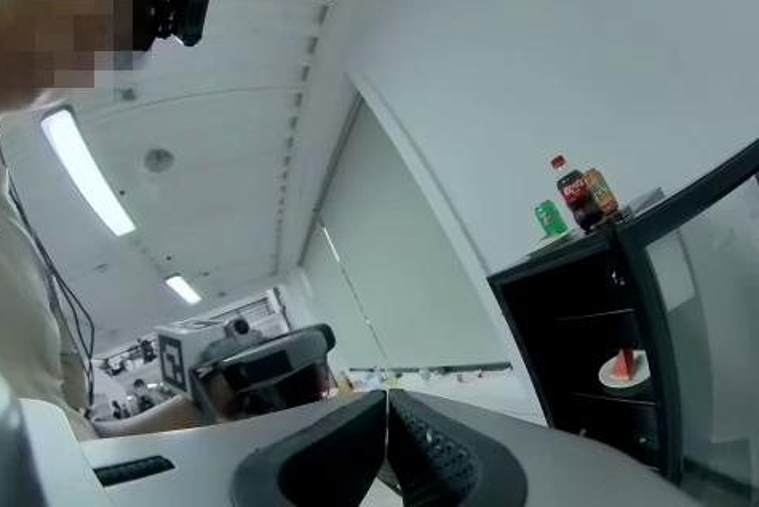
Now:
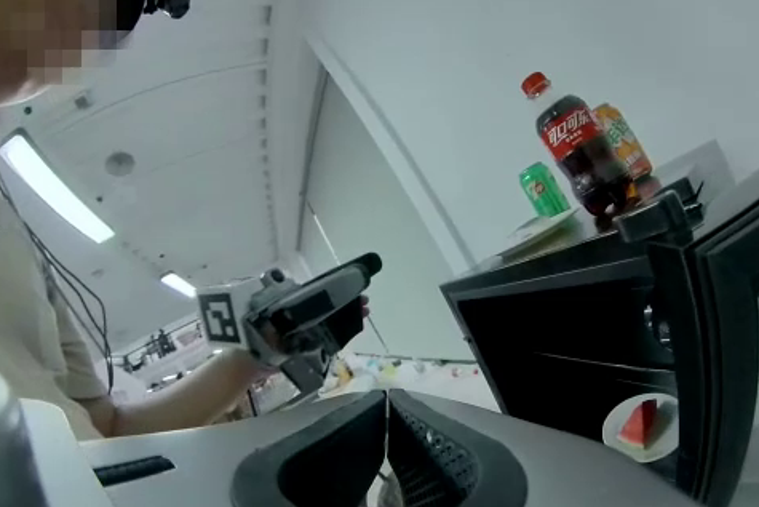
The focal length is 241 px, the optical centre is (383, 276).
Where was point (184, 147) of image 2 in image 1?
[213, 154]
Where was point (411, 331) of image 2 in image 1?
[418, 341]
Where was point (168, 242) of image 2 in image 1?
[177, 244]
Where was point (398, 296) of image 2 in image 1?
[405, 311]
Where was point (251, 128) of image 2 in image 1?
[277, 145]
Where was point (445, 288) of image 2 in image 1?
[490, 278]
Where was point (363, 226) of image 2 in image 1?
[380, 243]
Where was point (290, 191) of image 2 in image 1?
[303, 207]
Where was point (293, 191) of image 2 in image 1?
[306, 207]
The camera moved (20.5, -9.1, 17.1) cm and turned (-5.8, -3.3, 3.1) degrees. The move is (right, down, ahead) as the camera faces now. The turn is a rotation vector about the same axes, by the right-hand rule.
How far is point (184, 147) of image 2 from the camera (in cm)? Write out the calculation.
Same point in image 1: (213, 154)
Lens distortion: too large to triangulate
Depth by eye ≈ 155.9 cm
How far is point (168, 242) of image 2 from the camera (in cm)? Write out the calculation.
Same point in image 1: (177, 244)
Lens distortion: too large to triangulate
Depth by eye ≈ 236.4 cm
